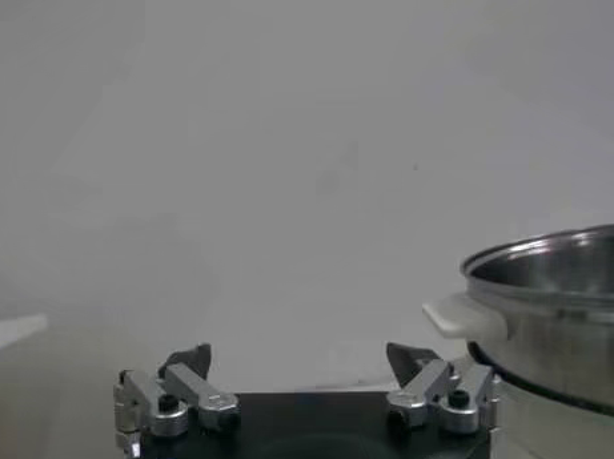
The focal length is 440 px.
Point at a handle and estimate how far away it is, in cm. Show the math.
Position in the image: (466, 319)
Edge pixels: (428, 316), (502, 316)
Size in the image = 502 − 428 = 74 px
Real size ≈ 5.8 cm
Depth = focal length × real size / size in the image = 440 × 5.8 / 74 = 34.5 cm
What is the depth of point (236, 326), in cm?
70.2
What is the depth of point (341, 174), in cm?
67.0
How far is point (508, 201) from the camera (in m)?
0.658
